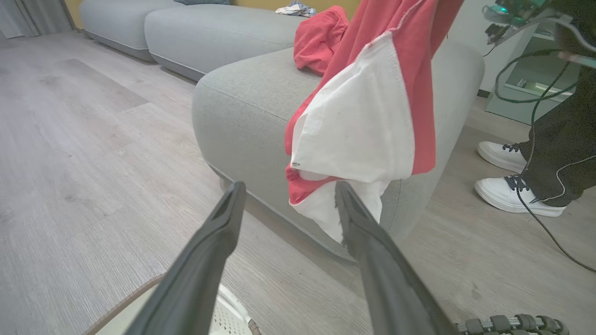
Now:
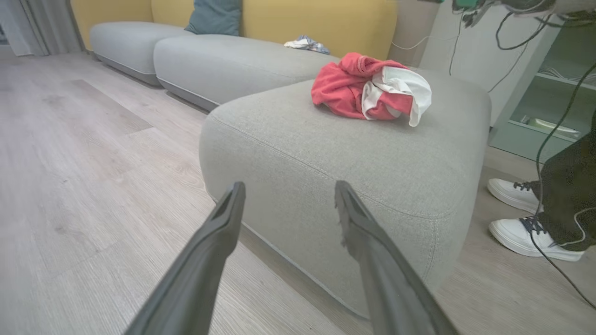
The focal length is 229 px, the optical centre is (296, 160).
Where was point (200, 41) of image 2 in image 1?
[190, 11]
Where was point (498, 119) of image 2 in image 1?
[495, 84]
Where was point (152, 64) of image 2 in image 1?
[143, 39]
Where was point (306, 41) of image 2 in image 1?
[298, 6]
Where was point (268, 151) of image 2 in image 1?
[253, 112]
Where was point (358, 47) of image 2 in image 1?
[351, 11]
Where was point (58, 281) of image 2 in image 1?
[72, 242]
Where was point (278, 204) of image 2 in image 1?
[265, 161]
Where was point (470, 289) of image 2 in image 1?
[450, 240]
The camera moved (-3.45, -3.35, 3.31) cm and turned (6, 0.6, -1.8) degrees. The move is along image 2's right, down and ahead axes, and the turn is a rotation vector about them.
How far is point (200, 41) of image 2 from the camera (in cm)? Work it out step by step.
Same point in image 1: (190, 11)
Lens distortion: small
Corrected for the turn = (190, 11) rotated by (-6, -0.6, 1.8) degrees = (198, 39)
Shift in x = 198 - 200 = -2 px, too small to triangulate
Depth by eye ≈ 128.9 cm
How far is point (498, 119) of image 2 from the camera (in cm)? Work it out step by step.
Same point in image 1: (495, 84)
Lens distortion: too large to triangulate
Depth by eye ≈ 125.7 cm
